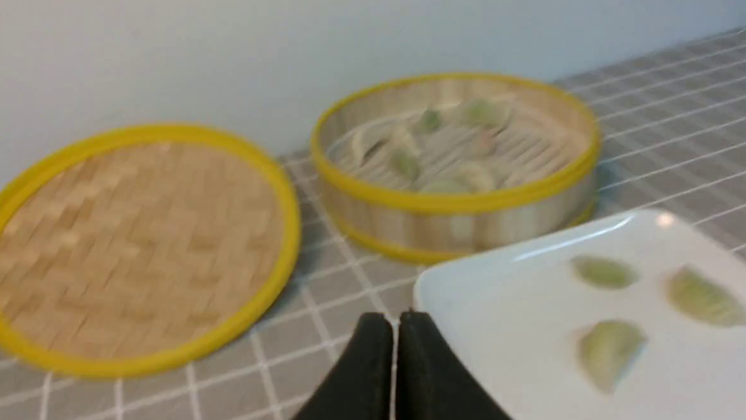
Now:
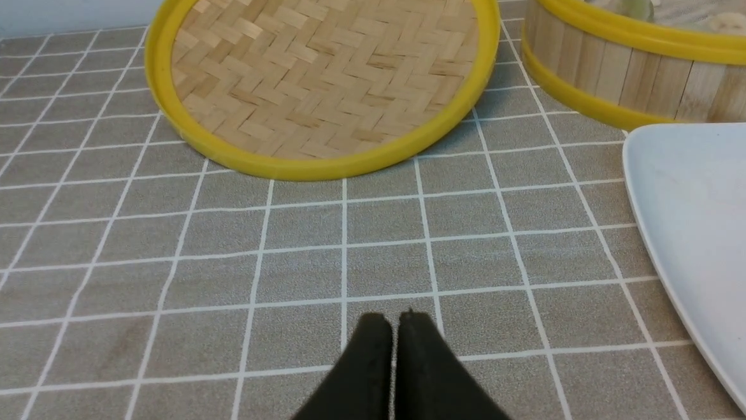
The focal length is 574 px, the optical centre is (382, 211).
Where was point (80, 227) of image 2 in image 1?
out of view
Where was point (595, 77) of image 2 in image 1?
[384, 229]
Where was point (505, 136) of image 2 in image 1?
[325, 291]
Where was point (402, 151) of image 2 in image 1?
[240, 326]
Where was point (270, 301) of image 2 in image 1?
out of view
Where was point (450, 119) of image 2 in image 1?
[275, 288]
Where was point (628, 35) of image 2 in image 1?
[399, 198]
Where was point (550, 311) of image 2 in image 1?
out of view
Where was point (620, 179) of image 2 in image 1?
hidden
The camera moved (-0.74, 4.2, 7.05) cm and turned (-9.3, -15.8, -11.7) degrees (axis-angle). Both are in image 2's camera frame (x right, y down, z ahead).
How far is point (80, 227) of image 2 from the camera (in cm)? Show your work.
Match in image 1: out of view, so can't triangulate
Depth ≈ 34.6 cm
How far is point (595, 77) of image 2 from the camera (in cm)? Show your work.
Match in image 1: (384, 229)
Lens distortion: small
Corrected for the turn = (384, 229) rotated by (9.3, 15.8, 11.7) degrees = (552, 151)
Parallax in y = 151 - 77 = 74 px
Pixels from centre = 151 - 211 = -60 px
Depth = (focal length · move down - pixels from centre · move ahead) / parallax = (574 · 4.2 - (-60) · 7.05) / 74 = (2410.8 - (-423)) / 74 = 2833.8 / 74 = 38.3 cm
